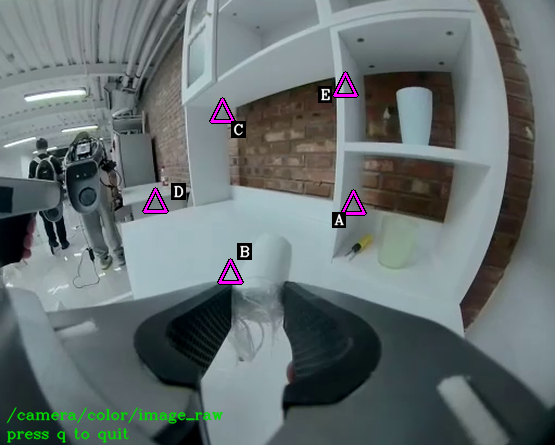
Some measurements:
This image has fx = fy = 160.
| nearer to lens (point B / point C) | Point B |
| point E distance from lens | 24.1 cm |
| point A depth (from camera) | 40.8 cm |
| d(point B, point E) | 44.3 cm |
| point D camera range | 108.4 cm |
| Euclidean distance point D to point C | 87.7 cm |
